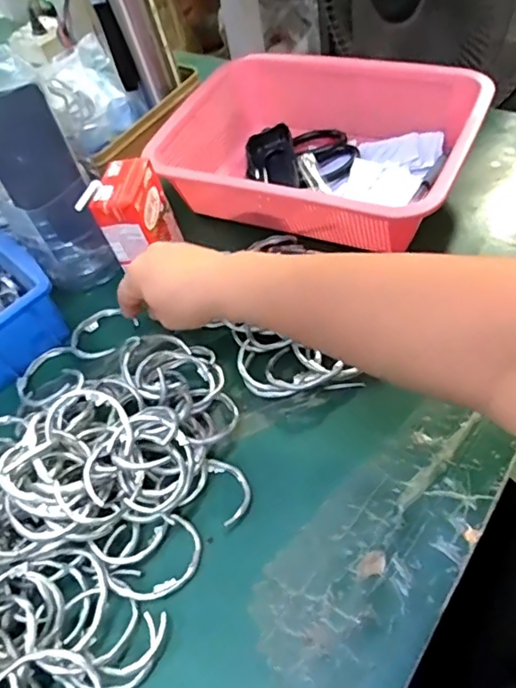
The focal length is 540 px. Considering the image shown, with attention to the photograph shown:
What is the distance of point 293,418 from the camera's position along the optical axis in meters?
0.42

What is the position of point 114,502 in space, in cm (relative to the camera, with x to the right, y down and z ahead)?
(-10.3, 11.4, 38.8)

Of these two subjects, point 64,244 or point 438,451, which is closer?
point 438,451

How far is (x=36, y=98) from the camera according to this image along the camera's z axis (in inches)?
18.31

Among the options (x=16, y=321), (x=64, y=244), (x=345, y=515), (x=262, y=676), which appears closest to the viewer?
(x=262, y=676)

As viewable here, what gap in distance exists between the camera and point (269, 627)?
0.34 meters

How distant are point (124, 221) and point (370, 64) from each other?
1.013 ft

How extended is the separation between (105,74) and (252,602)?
661 millimetres

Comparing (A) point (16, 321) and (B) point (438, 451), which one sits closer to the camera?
(B) point (438, 451)

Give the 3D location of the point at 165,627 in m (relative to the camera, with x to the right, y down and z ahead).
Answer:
(-0.059, 0.181, 0.344)

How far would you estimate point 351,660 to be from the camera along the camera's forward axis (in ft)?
1.06

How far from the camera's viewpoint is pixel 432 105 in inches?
21.54

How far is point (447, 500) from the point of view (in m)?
0.37

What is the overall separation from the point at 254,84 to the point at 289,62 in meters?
0.04

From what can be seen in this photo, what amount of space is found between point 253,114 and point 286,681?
0.56m

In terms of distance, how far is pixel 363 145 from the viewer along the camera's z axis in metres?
0.59

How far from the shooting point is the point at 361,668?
1.046ft

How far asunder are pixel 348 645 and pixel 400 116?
0.50 metres

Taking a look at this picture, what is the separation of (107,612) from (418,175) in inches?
18.22

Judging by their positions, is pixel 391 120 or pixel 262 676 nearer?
pixel 262 676

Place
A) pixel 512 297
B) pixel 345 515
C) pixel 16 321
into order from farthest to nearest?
pixel 16 321
pixel 345 515
pixel 512 297

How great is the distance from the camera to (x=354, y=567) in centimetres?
35.2

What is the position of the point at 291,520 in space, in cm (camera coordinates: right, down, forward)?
(2.4, 12.5, 38.1)
